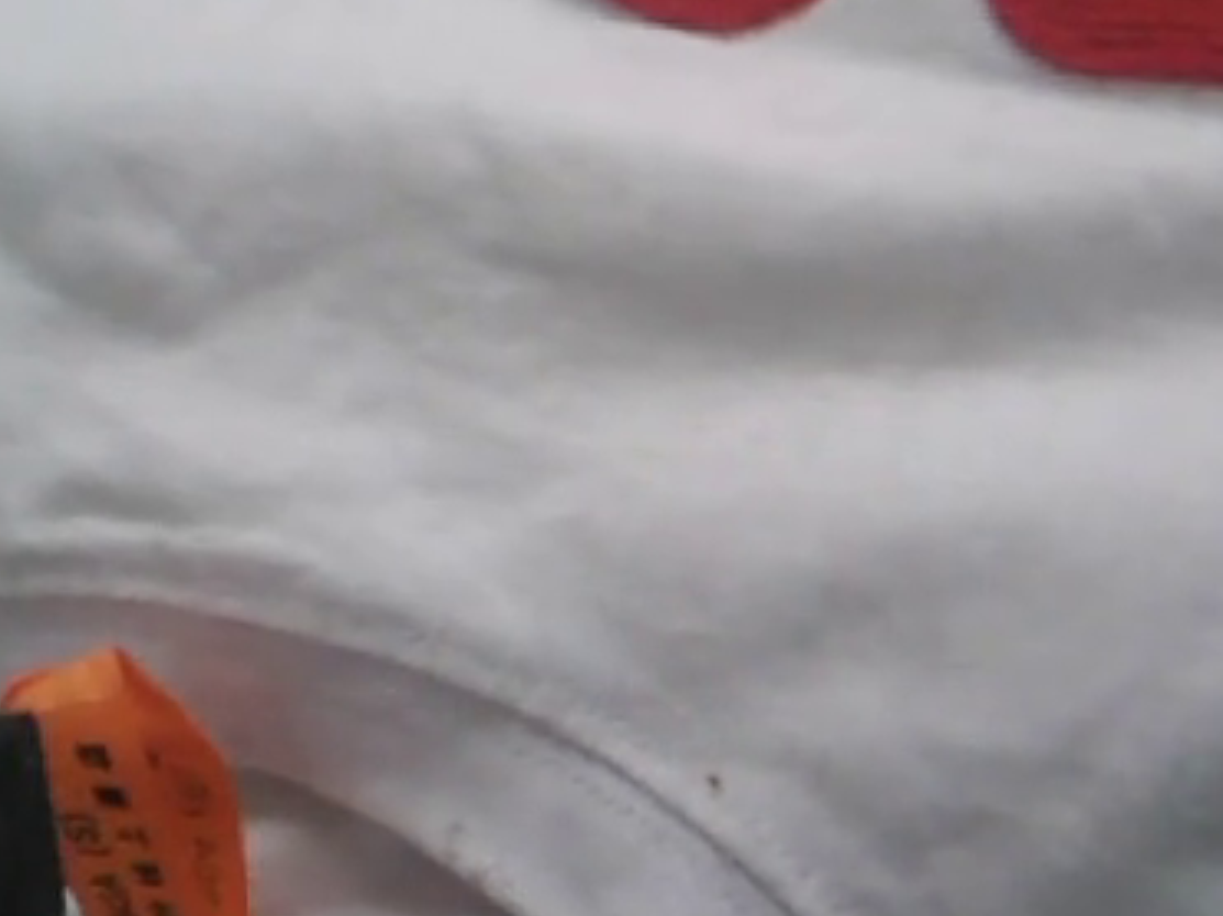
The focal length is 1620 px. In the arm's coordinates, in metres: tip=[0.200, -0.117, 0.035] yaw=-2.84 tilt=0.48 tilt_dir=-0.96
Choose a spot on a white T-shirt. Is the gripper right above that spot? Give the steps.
White T-shirt: at (776, 528)
Spot straight below the gripper: (758, 757)
Error right in the picture ≈ 0.002 m
Error up in the picture ≈ 0.022 m
Picture right, in the arm's axes = (cos(yaw), sin(yaw)) = (cos(-2.84), sin(-2.84)) = (-0.955, -0.297)
Picture up, in the arm's axes = (-sin(yaw), cos(yaw)) = (0.297, -0.955)
Move = error right * picture right + error up * picture up = 0.002 * (-0.955, -0.297) + 0.022 * (0.297, -0.955) = (0.005, -0.022) m
New position = tip + move = (0.200, -0.117) + (0.005, -0.022) = (0.205, -0.139) m
Distance to move = sqrt(0.005^2 + (-0.022)^2) = 0.023 m
Lined up (within 0.02 m)? 0.023 >= 0.02, so no
